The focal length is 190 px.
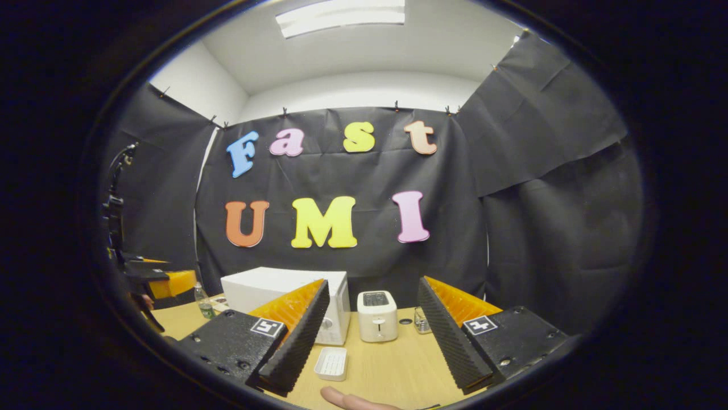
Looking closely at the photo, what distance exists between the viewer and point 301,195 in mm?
994

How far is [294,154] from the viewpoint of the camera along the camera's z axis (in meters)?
1.030

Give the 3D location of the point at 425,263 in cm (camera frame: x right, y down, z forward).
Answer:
(30.9, 32.5, 88.1)

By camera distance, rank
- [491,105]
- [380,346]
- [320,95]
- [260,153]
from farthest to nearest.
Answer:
[320,95] > [260,153] > [491,105] > [380,346]

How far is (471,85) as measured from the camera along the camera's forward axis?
1.510 metres

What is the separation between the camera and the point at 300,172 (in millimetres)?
1012

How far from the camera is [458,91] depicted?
56.89 inches

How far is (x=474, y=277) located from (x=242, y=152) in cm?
169.6

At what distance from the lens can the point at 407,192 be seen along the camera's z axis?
3.183 feet

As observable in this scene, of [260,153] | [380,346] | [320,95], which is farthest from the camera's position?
[320,95]

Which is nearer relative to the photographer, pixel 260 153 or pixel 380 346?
pixel 380 346

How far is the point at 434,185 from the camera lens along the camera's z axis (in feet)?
3.133

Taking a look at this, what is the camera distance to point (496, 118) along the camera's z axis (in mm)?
690

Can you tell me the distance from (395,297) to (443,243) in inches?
16.36

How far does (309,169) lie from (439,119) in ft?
3.250

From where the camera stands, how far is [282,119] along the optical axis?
1.062m

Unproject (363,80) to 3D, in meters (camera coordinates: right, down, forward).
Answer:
(-0.031, -1.545, 1.468)

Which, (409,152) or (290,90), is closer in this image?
(409,152)

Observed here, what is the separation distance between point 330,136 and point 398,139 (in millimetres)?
432

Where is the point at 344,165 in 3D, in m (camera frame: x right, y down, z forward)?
(-0.122, -0.287, 1.024)

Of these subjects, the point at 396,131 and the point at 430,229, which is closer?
the point at 430,229

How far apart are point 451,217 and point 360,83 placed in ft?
5.480

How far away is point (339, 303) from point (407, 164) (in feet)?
2.846
